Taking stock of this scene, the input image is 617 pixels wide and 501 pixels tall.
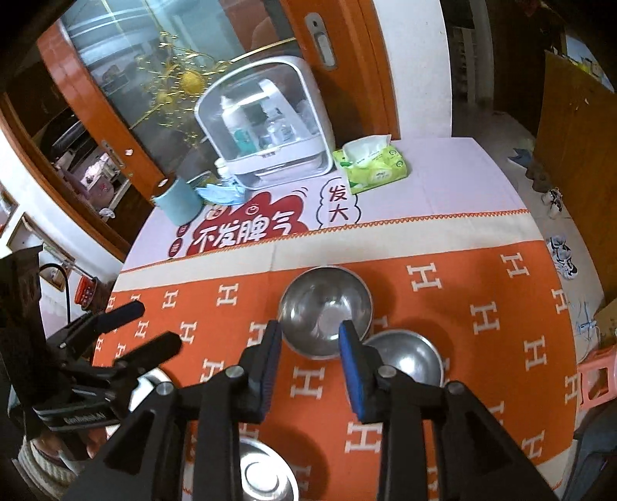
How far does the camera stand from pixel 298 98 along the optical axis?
0.39 meters

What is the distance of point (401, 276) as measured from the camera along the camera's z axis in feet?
1.13

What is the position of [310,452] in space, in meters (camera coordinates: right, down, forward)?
(0.001, 0.254, 0.246)

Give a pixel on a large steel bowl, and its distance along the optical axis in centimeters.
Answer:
[326, 308], 31.7 centimeters

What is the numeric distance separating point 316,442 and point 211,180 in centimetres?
71.3

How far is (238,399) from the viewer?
67mm

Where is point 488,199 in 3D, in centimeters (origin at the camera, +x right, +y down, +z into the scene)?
(36.0, -13.4, 36.0)

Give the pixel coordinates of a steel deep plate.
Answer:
[266, 474]

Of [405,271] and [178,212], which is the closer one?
[405,271]

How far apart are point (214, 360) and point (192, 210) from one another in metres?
0.43

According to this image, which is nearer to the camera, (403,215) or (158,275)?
(403,215)

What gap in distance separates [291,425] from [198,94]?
777 mm

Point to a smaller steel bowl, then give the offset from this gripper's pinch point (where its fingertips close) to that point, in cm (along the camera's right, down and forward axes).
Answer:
[405,358], offset (11.0, 7.2, 11.3)

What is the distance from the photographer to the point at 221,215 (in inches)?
22.75

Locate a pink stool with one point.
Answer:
[594, 382]

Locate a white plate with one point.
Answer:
(150, 382)

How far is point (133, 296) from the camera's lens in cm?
53.6

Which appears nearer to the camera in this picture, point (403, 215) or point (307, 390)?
point (307, 390)

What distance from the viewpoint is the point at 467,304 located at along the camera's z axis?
11.27 inches

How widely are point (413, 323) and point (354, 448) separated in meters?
0.19

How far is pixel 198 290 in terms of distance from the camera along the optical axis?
461mm

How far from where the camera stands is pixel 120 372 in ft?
0.31
